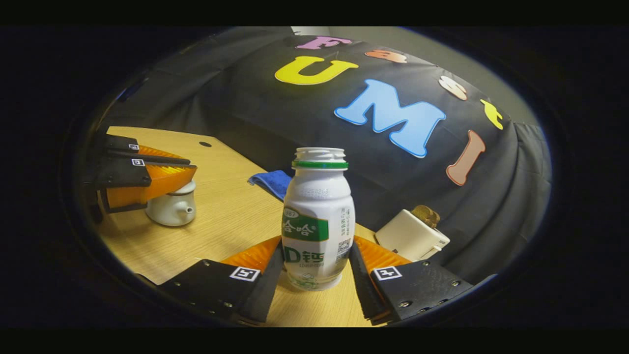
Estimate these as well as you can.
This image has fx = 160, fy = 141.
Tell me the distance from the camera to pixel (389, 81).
417 mm
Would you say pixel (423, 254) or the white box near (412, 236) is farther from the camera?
the white box near (412, 236)
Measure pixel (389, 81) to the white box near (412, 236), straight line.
592 mm
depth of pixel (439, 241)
260 mm
